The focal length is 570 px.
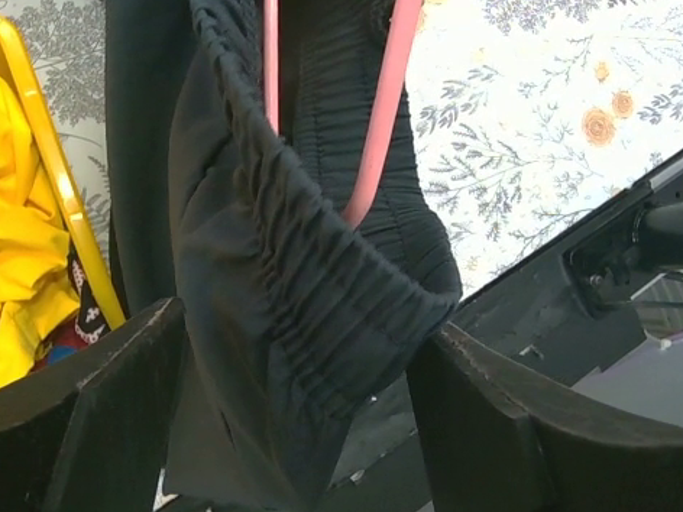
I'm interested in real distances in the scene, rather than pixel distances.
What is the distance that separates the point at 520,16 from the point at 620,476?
0.54 metres

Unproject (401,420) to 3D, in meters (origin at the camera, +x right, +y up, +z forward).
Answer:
(0.047, -0.130, 0.458)

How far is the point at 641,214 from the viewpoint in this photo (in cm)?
54.1

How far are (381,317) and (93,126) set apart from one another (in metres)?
0.33

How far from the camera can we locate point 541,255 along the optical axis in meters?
0.52

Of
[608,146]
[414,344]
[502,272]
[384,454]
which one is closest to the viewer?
[414,344]

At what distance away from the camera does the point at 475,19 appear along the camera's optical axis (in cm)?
49.9

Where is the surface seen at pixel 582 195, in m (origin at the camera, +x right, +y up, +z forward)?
(0.221, 0.056, 0.539)

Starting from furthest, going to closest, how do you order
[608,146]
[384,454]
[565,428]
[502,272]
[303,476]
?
[608,146]
[502,272]
[384,454]
[303,476]
[565,428]

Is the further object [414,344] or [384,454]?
[384,454]

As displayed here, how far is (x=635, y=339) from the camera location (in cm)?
55.8

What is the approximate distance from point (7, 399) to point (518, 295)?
0.47 metres

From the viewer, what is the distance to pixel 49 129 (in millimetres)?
307

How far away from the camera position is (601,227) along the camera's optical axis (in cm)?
53.9

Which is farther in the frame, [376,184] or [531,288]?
[531,288]

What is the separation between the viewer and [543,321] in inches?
20.35

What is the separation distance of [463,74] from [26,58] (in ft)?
1.12

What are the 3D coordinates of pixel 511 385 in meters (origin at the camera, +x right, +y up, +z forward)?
(0.026, -0.020, 0.090)

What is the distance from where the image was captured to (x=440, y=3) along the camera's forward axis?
1.595ft

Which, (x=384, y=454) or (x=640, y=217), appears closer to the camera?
(x=384, y=454)

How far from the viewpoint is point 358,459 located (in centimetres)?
44.3

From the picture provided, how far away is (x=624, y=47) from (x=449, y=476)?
0.58 metres

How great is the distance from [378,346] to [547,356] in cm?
44.1
